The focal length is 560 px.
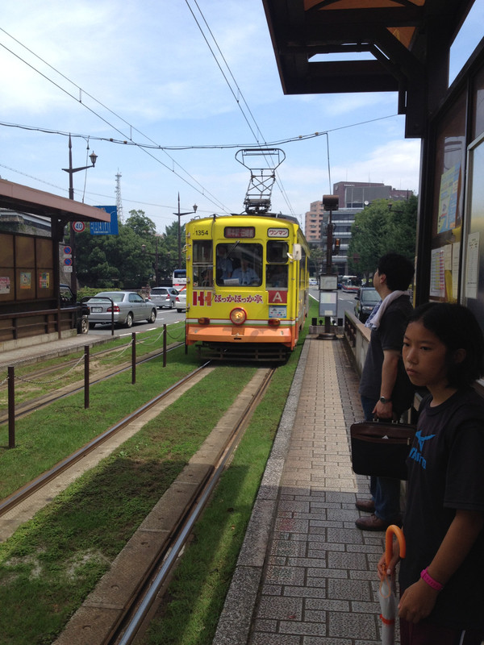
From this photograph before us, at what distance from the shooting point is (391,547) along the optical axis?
6.67ft

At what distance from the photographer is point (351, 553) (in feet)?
12.4

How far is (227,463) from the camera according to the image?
581 centimetres

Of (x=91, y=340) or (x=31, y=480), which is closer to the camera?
(x=31, y=480)

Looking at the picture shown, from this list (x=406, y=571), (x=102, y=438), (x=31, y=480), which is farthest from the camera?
(x=102, y=438)

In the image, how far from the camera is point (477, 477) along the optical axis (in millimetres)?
1638

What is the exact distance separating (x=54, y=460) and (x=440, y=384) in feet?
15.8

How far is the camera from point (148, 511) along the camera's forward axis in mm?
4594

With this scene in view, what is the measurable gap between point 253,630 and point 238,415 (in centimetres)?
485

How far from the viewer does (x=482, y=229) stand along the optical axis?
9.07 feet

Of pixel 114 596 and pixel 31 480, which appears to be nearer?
pixel 114 596

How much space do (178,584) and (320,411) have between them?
4.87 metres

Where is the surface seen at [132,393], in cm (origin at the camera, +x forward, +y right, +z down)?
(912, -178, 115)

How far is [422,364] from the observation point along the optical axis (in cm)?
189

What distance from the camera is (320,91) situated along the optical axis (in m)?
5.45

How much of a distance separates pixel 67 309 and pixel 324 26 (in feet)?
48.3

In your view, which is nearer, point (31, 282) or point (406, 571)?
point (406, 571)

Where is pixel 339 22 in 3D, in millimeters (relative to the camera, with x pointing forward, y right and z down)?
(4098, 712, -2202)

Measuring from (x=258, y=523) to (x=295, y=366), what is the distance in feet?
27.1

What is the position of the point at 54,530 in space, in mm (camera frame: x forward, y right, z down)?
(4207, -1411, 1569)

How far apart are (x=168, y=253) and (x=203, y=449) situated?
7454cm

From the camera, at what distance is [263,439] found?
6586 mm

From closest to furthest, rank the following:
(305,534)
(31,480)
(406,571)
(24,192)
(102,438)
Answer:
(406,571) → (305,534) → (31,480) → (102,438) → (24,192)
